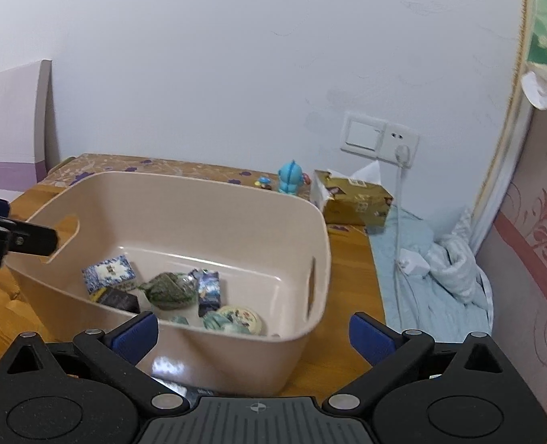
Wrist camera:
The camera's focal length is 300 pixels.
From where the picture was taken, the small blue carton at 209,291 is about 33 cm away.
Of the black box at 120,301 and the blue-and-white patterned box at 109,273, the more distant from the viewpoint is the blue-and-white patterned box.
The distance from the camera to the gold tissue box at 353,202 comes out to 51 cm.
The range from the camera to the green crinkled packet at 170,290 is 31 cm.
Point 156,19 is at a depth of 53 cm.
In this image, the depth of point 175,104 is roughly 64 cm.
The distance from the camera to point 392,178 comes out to 67 cm.
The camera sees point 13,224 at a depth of 13 cm.
